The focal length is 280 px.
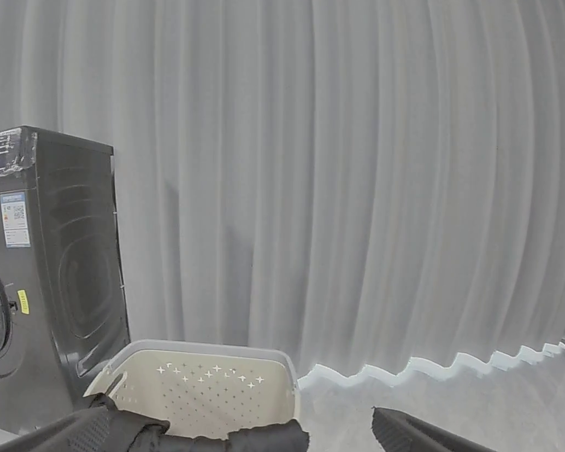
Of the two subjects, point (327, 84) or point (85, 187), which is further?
point (327, 84)

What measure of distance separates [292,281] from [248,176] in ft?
1.216

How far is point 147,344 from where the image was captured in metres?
0.576

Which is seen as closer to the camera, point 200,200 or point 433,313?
point 200,200

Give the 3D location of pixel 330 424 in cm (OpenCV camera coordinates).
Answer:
(17.3, 61.6, 77.0)

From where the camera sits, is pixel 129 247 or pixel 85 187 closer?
pixel 85 187

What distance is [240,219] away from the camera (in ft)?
2.919

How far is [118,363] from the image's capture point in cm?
49.4

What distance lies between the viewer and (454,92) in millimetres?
925

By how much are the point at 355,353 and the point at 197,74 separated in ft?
3.559

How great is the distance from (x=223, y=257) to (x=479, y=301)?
1.019m

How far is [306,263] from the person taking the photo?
3.013ft

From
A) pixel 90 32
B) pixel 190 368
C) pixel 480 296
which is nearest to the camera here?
pixel 190 368

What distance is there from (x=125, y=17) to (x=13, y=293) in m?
0.890

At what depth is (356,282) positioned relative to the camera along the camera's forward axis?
96.2 centimetres

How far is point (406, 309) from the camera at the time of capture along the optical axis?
0.986 m

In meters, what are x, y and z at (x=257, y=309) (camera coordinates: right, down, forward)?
(-0.080, 0.273, 0.907)

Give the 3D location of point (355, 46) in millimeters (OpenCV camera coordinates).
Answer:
(246, -575, 851)

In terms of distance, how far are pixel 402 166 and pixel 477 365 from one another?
94.9 cm

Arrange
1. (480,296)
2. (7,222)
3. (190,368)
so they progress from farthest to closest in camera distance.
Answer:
1. (480,296)
2. (190,368)
3. (7,222)

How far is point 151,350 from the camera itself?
0.576 metres

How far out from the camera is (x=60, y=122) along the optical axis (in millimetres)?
836

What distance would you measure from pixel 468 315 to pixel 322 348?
0.605 m
